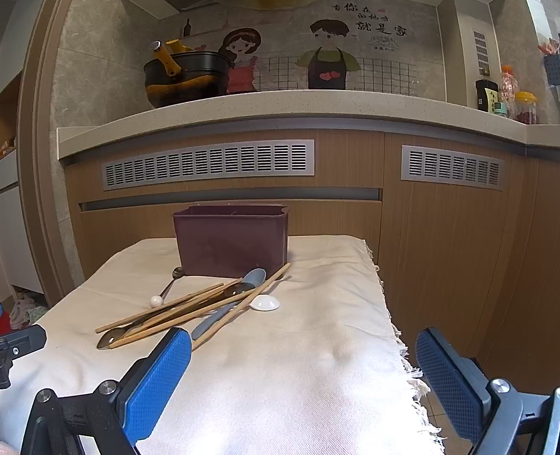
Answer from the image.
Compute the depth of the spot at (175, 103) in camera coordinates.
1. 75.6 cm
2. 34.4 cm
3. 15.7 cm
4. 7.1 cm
1.
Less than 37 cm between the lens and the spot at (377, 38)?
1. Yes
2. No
2.
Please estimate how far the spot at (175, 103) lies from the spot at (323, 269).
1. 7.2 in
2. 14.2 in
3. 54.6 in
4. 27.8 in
4.
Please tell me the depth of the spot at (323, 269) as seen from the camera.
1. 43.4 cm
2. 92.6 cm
1.
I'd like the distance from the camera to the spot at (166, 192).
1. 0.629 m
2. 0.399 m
1.
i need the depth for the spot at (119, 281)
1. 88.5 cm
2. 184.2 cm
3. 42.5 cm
3.
